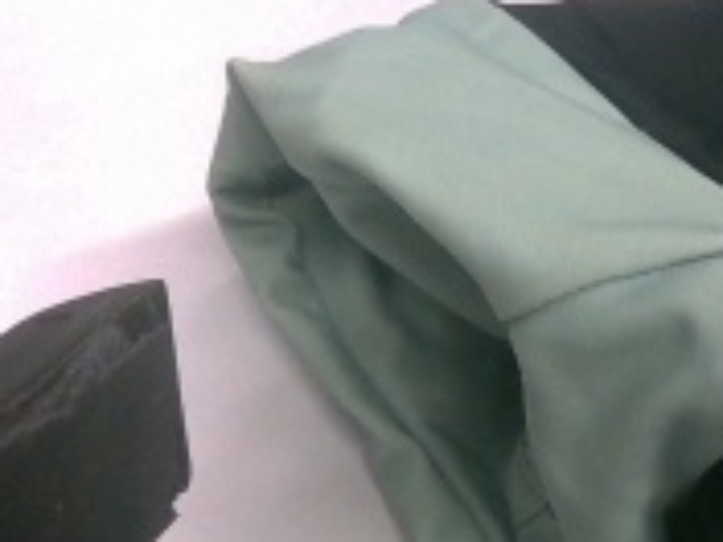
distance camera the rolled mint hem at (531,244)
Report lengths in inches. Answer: 4.7 in or so.
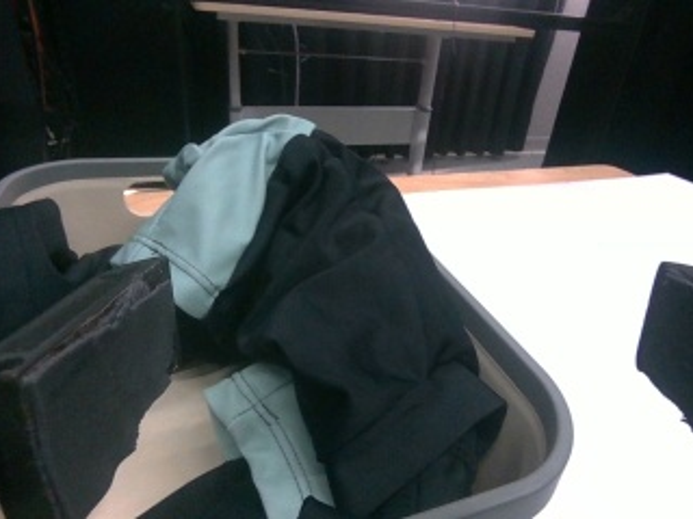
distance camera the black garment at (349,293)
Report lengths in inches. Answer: 6.3 in or so.
